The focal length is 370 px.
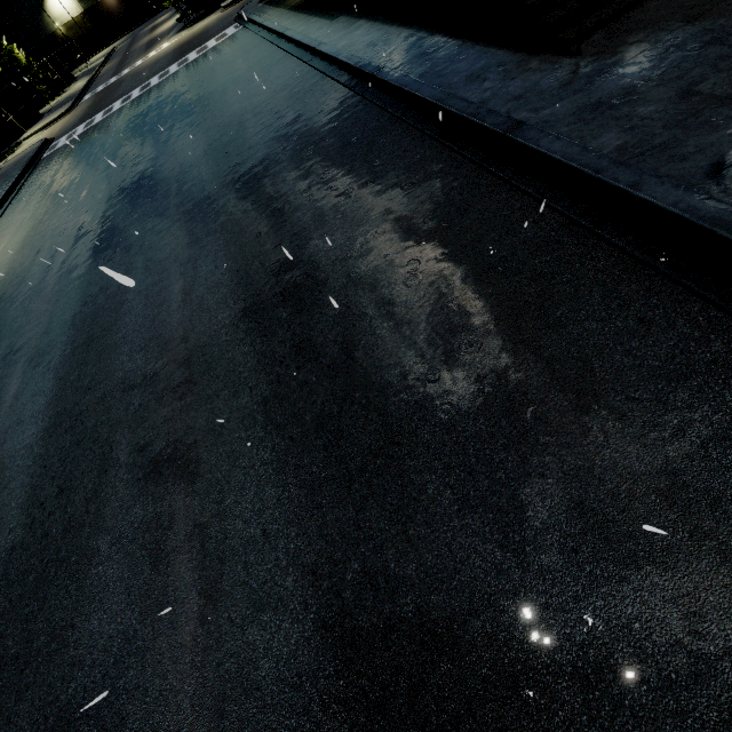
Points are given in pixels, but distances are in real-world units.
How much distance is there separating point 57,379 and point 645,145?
938cm

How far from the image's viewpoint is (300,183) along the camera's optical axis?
7.30 meters

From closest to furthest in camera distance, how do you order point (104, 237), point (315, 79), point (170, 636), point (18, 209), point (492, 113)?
point (170, 636)
point (492, 113)
point (104, 237)
point (315, 79)
point (18, 209)

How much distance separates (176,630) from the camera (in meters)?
3.28

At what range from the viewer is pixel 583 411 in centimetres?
303

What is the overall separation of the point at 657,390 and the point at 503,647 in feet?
7.33

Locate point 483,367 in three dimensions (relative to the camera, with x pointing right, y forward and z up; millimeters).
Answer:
(1148, 3584, -17)

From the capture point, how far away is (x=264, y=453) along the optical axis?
3.99 meters

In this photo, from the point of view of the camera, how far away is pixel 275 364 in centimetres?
470

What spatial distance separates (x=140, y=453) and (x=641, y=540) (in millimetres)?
5268

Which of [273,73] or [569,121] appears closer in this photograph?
[569,121]

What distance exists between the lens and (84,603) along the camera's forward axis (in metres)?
3.79

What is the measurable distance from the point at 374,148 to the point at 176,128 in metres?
10.9

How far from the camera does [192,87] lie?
667 inches

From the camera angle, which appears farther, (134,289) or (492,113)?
(134,289)

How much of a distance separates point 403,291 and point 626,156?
2839mm

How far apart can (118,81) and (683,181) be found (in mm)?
41384

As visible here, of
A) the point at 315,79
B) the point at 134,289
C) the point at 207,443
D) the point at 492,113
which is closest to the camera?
the point at 207,443

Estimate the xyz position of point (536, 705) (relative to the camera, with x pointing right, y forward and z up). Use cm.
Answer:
(103, 221, -205)

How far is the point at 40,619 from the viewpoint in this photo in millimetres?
3881

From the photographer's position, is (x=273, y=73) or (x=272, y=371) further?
(x=273, y=73)

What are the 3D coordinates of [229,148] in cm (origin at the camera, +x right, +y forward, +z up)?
(-379, 1016, 605)

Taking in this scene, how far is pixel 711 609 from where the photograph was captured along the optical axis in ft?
7.11
